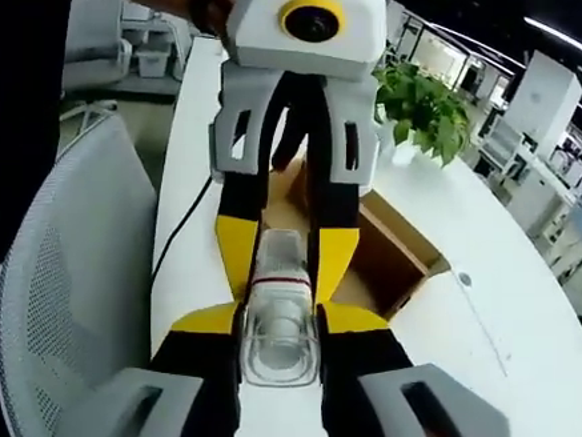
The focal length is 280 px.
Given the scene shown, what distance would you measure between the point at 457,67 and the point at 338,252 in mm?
6712

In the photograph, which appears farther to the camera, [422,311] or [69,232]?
[422,311]

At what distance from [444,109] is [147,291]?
78.5 cm

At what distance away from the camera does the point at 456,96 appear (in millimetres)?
656

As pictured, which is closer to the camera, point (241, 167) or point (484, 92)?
point (241, 167)

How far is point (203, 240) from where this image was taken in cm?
41.1

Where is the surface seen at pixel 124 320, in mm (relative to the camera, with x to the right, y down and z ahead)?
(-199, 132, 285)

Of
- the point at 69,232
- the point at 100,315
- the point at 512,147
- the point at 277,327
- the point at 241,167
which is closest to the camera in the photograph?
the point at 277,327

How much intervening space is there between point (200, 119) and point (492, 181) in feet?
11.436

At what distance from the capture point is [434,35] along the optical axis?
4.636 metres

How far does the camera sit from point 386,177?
731mm

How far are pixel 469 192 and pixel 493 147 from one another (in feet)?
8.251

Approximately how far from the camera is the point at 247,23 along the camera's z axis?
97 mm

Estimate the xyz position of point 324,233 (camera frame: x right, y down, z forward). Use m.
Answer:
(0.016, 0.007, 0.135)

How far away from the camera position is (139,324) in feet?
1.018

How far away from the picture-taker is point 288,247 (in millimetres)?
147

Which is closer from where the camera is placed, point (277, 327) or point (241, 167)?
point (277, 327)

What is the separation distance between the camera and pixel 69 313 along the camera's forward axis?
7.83 inches

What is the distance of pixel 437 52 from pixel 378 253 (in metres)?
6.530

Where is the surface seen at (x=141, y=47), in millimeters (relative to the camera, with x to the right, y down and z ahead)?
(-1397, -1558, 1986)

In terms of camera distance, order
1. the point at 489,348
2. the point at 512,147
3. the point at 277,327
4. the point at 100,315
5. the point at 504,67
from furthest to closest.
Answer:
the point at 504,67 > the point at 512,147 > the point at 489,348 > the point at 100,315 > the point at 277,327

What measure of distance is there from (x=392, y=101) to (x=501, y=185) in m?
3.015

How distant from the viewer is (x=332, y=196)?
0.448 ft
